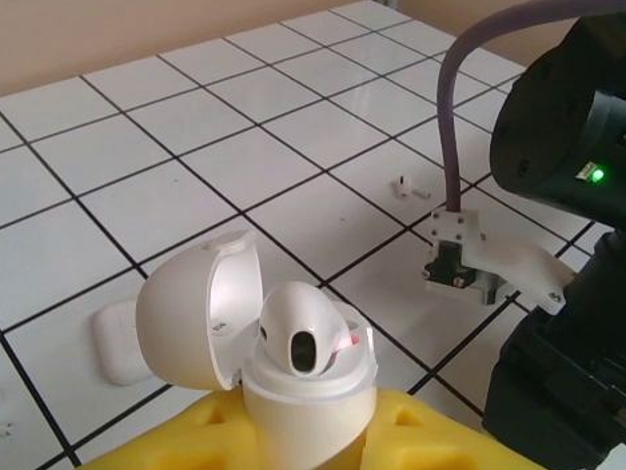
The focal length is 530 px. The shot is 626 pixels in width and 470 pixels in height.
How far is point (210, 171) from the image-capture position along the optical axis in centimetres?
48.2

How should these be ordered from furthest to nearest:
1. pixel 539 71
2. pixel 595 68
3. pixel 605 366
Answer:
pixel 605 366 > pixel 539 71 > pixel 595 68

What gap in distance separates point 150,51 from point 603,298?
58.8 cm

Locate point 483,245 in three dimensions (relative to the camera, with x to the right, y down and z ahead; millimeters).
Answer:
(89, 5, 278)

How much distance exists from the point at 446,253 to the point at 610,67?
5.14 inches

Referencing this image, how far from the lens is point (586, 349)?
23.6 centimetres

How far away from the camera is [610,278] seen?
0.23 meters

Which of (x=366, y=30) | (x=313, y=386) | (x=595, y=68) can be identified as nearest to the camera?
(x=313, y=386)

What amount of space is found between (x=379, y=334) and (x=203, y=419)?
29.8 cm

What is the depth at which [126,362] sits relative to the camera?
317 millimetres

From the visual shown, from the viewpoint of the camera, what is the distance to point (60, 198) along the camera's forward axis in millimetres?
434

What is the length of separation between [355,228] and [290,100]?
0.22 metres

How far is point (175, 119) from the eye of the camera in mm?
541

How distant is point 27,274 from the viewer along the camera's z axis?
0.37 metres

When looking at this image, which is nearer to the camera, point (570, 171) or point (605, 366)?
point (570, 171)

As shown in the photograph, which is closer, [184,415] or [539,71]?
[184,415]

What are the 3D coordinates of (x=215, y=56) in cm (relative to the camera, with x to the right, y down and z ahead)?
(-12.2, -22.3, 65.4)

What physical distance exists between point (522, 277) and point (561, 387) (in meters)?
0.06

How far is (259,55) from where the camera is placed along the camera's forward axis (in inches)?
26.33

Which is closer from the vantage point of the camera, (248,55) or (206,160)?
(206,160)

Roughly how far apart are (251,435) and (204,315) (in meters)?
0.02

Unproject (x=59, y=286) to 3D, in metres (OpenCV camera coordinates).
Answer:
(-0.180, 0.036, 0.367)

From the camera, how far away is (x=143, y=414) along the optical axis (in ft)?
1.00
